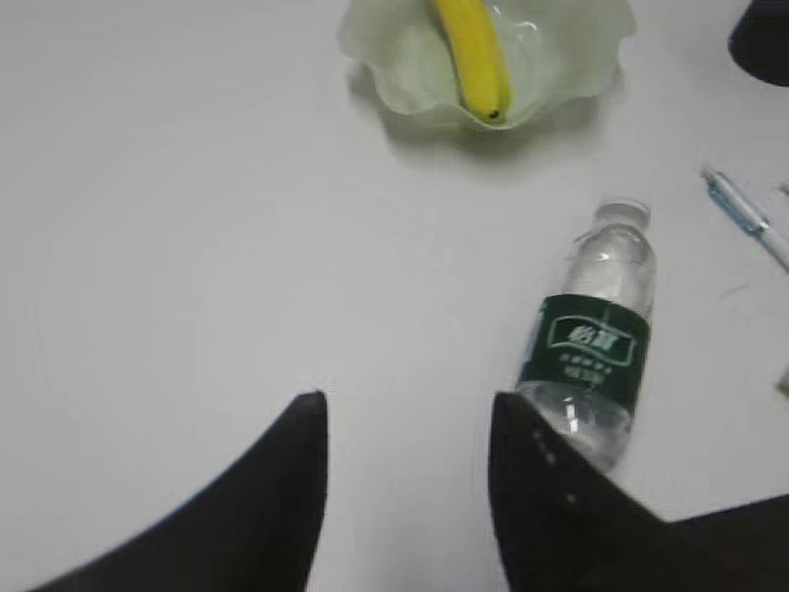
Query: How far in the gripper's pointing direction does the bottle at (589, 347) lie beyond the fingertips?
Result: 0.180 metres
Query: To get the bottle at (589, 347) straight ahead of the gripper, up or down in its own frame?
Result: down
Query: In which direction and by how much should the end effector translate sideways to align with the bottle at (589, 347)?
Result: 0.097 metres right
